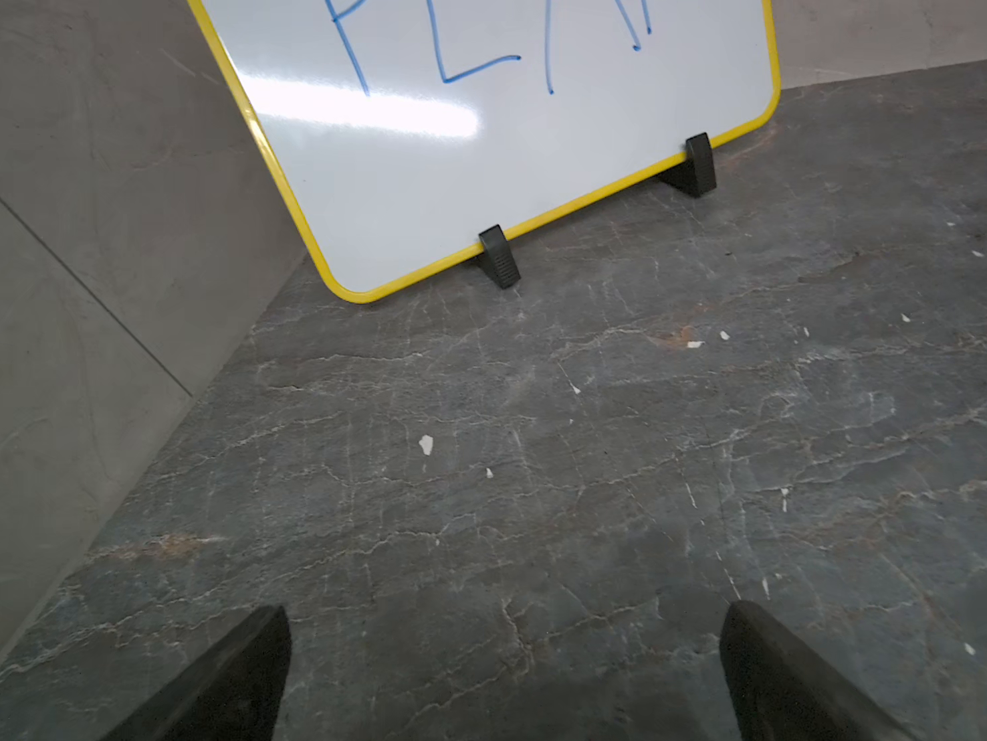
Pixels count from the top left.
Before approaching the whiteboard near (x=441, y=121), how far must I move horizontally and vertically to be lined up? Answer in inches. Reply in plain English.
It needs 1.3 inches left and 3.8 inches up.

At what distance from the camera does the whiteboard appear? Answer in inches. Reply in plain English.
The whiteboard sits about 9.3 inches away.

